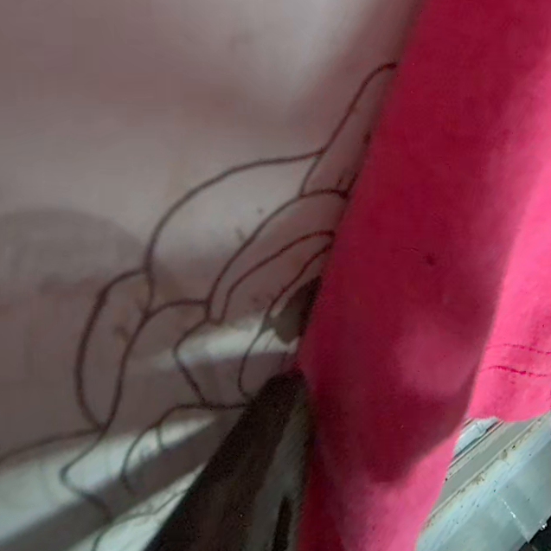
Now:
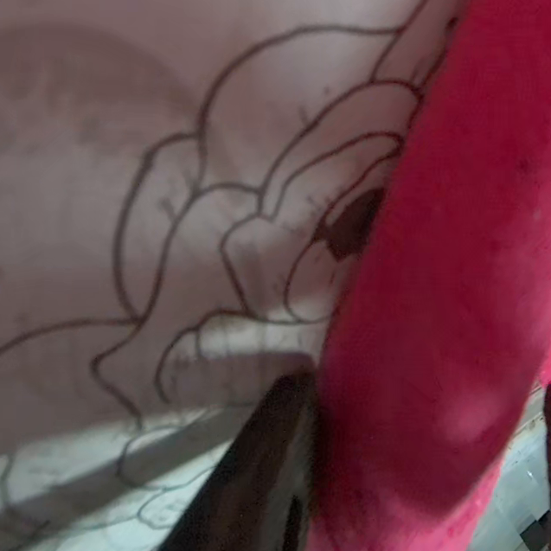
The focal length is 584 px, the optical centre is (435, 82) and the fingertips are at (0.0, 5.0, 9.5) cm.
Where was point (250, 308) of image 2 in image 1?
[206, 398]
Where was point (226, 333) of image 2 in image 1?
[186, 423]
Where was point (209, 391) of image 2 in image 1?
[173, 476]
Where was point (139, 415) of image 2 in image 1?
[108, 509]
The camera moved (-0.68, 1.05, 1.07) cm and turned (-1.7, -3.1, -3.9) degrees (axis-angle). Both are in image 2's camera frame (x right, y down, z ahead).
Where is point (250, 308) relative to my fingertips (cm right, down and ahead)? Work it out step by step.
Same point in image 1: (206, 398)
Lens distortion: small, but non-square pixels can throw off triangulation
Depth ≈ 7.8 cm
Right of the camera ≈ -2.5 cm
Down from the camera ≈ 2.8 cm
Offset = (right, down, depth) - fingertips = (-2.5, 2.8, 7.8) - (0.0, 5.0, 9.5) = (-2.5, -2.2, -1.7) cm
Between the fingers? no
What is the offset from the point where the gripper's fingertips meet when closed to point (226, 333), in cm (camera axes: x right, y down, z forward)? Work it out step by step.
Same point in image 1: (186, 423)
Lens distortion: small, but non-square pixels can throw off triangulation
Depth ≈ 7.8 cm
Right of the camera ≈ -2.8 cm
Down from the camera ≈ 3.1 cm
Offset = (right, down, depth) - fingertips = (-2.8, 3.1, 7.8) - (0.0, 5.0, 9.5) = (-2.8, -1.9, -1.7) cm
Between the fingers? no
